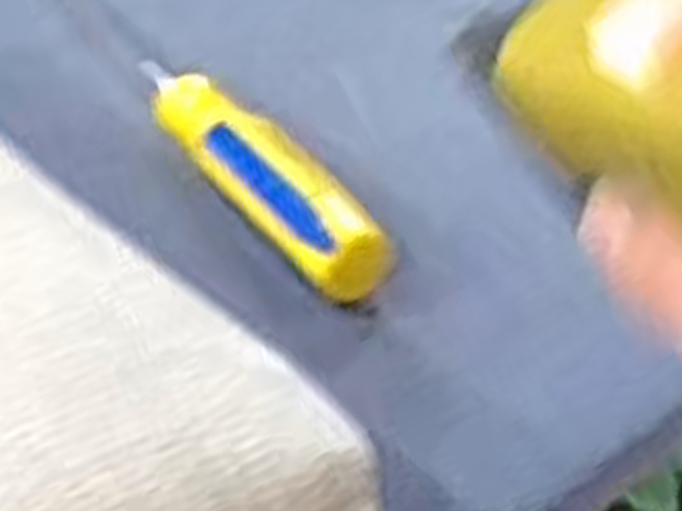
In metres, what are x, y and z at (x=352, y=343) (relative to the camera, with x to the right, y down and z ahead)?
(0.004, 0.027, 0.480)

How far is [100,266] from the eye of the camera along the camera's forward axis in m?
0.404

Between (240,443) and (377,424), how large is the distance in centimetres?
9.1

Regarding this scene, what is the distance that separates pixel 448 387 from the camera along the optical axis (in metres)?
0.470

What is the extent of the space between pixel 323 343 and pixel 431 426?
4.4 centimetres

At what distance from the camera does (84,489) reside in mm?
355

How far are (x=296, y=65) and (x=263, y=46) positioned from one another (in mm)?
17

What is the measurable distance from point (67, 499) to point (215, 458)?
0.121 feet

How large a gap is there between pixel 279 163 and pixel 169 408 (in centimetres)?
14.6

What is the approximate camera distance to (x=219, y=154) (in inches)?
20.32

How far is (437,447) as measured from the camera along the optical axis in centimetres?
45.4

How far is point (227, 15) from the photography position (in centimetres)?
61.9

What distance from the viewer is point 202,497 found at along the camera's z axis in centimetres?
36.6

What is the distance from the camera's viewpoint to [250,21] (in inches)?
24.18

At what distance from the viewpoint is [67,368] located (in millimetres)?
378

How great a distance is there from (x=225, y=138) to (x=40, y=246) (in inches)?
4.87

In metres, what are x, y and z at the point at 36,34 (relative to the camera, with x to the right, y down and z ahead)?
(-0.117, -0.085, 0.600)

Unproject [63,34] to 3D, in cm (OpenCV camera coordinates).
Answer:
(-10.7, -8.5, 60.0)
